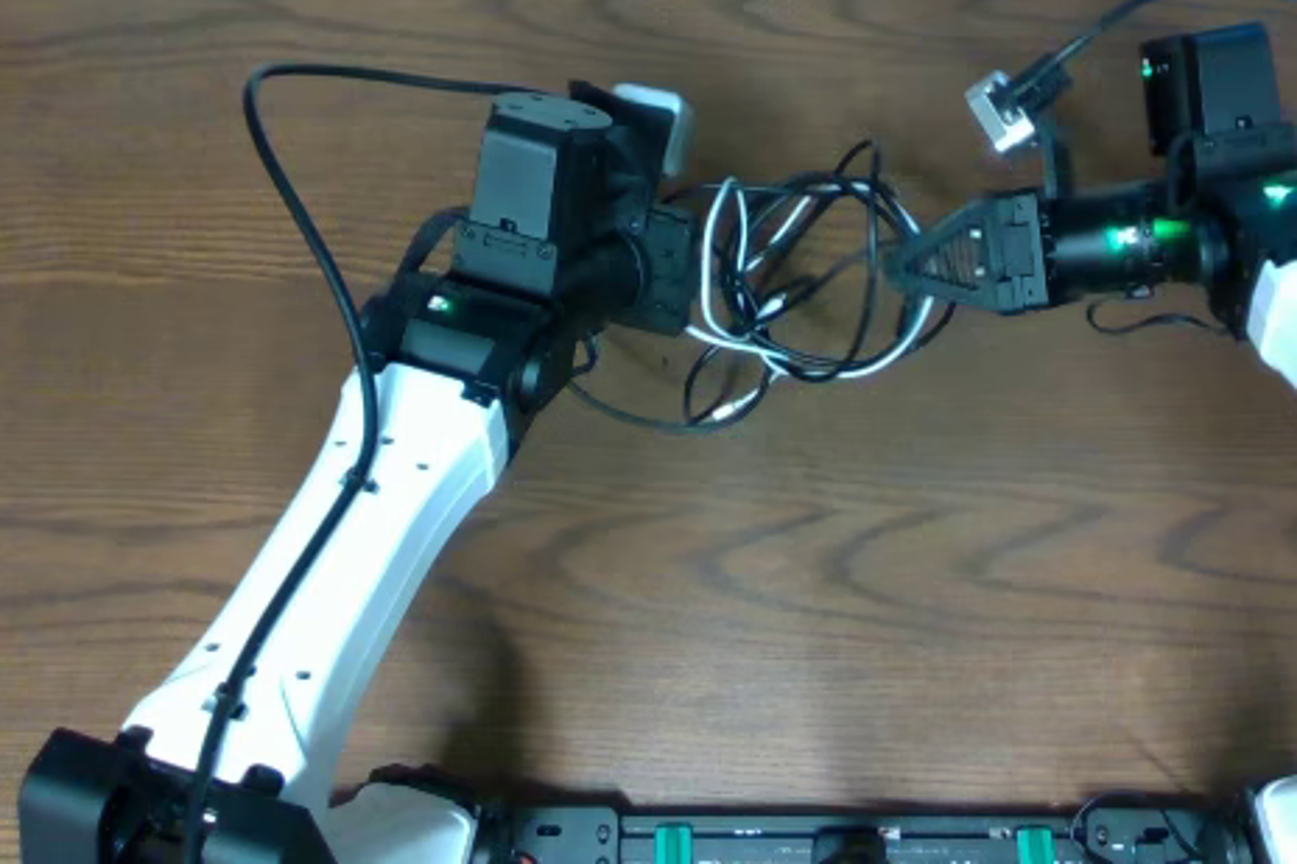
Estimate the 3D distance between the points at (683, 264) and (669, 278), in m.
0.01
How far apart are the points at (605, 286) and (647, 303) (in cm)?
5.7
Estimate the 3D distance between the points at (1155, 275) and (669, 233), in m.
0.26
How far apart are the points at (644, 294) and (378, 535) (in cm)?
25.8
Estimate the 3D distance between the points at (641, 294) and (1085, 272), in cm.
23.7
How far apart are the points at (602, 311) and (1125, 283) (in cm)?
27.4
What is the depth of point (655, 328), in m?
0.71
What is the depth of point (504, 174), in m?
0.57
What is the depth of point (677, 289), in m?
0.69
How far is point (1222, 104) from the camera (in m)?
0.61
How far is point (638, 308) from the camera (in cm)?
70.8
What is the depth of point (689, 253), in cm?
68.5
